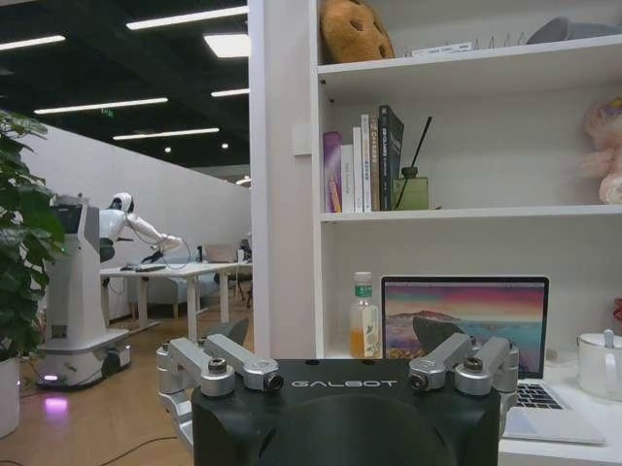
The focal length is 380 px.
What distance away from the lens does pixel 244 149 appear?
682.9 cm

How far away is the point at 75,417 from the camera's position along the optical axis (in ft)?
7.176

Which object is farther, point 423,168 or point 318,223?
point 423,168

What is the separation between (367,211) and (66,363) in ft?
8.346

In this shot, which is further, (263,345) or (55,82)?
(55,82)

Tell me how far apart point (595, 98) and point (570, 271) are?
45.3 cm

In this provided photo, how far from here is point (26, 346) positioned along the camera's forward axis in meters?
2.085

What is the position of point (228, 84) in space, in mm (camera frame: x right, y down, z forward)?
(-1399, -2581, 6410)

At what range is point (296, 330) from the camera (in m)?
1.159

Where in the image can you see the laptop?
[466, 320]

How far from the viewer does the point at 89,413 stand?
2.238 meters

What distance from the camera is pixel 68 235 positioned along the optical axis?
258.8 cm

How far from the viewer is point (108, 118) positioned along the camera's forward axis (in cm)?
676.5

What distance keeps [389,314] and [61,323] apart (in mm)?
2659

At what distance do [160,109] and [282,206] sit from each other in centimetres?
694.5

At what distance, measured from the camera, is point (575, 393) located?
677 millimetres

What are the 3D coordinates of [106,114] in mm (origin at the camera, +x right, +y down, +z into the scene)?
(-3649, -2206, 6741)

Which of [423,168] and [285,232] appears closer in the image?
[423,168]
